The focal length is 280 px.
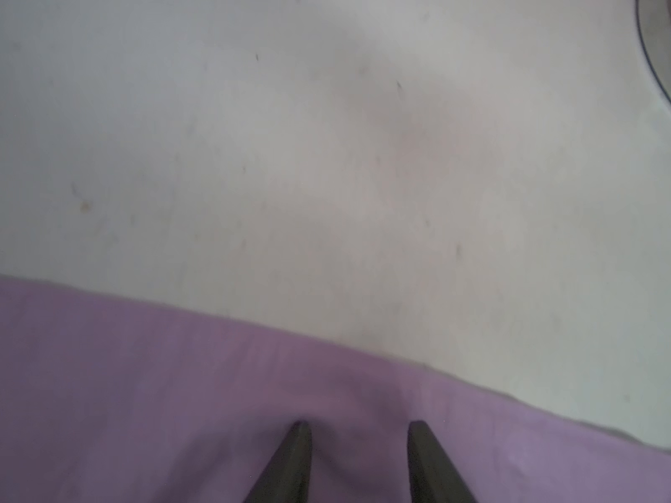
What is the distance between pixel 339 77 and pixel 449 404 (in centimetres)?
13.8

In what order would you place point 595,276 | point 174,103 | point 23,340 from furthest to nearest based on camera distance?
point 595,276, point 174,103, point 23,340

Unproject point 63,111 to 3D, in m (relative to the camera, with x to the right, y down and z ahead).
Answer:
(-0.097, -0.046, 0.103)

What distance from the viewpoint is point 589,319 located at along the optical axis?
5.15 inches

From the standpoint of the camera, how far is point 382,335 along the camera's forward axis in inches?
4.31

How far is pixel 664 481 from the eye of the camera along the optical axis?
120 mm

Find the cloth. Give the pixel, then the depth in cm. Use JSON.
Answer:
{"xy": [93, 392], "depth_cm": 8.7}

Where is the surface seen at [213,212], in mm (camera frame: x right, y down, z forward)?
(-45, -13, 106)

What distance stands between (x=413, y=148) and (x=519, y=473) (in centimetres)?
13.4

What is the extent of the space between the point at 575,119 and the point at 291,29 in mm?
154

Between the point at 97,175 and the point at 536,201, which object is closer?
the point at 97,175

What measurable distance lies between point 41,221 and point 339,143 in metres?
0.109

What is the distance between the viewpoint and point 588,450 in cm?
11.6

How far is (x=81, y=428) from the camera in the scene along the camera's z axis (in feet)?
0.277

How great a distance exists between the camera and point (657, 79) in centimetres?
17.7

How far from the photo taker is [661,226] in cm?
15.3

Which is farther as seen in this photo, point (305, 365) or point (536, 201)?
point (536, 201)

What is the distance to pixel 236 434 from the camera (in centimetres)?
9.2
